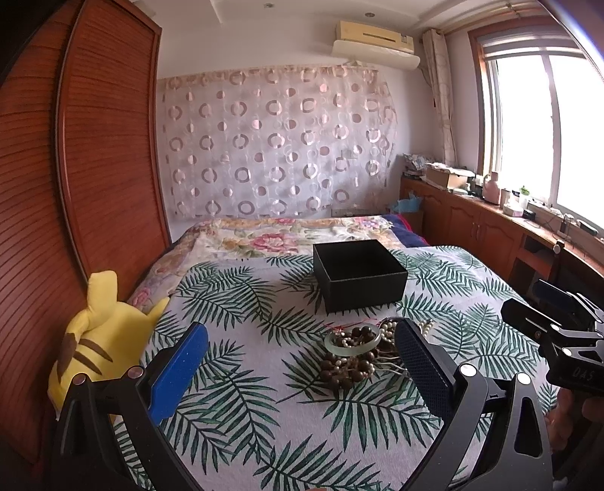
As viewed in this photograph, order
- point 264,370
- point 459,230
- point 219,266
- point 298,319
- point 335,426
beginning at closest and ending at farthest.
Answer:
point 335,426, point 264,370, point 298,319, point 219,266, point 459,230

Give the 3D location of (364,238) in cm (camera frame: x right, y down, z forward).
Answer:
(36.0, -10.6, 129.7)

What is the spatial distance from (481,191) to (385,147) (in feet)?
3.362

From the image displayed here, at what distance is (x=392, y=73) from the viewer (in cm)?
165.8

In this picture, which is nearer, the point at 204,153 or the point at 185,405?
the point at 185,405

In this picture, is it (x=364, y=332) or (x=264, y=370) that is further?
(x=364, y=332)

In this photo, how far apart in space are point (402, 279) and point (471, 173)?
6.112ft

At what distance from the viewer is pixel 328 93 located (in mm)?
1739

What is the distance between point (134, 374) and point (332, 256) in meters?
0.387

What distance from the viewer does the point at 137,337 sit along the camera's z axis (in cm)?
44.4

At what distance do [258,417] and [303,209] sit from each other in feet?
7.014

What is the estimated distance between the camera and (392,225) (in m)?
1.458

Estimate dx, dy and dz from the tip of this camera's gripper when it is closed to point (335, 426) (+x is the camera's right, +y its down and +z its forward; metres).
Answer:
(0.033, 0.131, 0.051)

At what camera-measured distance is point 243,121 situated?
1.789 meters

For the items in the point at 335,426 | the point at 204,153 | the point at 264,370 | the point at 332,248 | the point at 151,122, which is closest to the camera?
the point at 335,426

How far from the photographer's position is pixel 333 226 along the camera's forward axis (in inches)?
57.83

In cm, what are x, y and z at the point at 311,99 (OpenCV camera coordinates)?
(8.7, -142.5, 176.1)

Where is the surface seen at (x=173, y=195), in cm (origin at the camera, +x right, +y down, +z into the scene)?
(-126.8, -60.5, 199.3)

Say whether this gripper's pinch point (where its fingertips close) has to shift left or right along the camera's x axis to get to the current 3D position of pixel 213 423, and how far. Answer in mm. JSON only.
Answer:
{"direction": "left", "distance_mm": 90}

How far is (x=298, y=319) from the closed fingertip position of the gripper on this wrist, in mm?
205

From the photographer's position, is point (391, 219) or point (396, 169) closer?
point (391, 219)

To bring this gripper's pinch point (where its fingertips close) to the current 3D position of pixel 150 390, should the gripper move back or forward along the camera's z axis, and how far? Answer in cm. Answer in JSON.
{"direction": "back", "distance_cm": 7.3}

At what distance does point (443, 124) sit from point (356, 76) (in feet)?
3.104

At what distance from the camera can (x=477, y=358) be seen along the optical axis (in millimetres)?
224

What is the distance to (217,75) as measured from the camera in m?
1.545

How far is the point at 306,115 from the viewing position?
1.826m

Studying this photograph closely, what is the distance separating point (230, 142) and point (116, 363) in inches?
78.35
